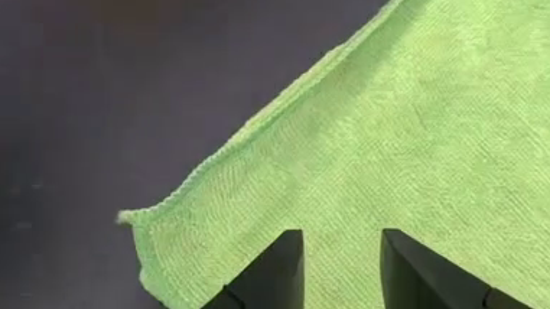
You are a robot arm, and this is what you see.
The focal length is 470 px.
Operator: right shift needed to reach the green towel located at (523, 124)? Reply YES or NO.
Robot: YES
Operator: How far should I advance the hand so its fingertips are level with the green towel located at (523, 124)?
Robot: 105 mm
